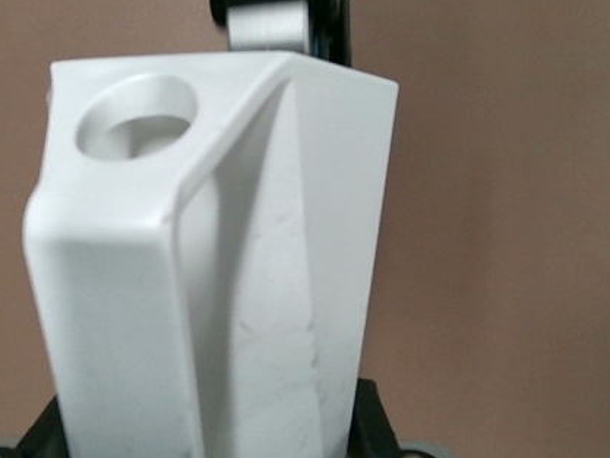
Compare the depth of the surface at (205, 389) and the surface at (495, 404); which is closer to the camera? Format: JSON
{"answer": "surface at (205, 389)"}

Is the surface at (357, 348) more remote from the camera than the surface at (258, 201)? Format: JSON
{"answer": true}

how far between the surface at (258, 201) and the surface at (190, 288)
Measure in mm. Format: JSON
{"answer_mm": 22}

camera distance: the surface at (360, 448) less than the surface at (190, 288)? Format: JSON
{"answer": false}

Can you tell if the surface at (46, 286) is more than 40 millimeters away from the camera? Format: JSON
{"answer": true}

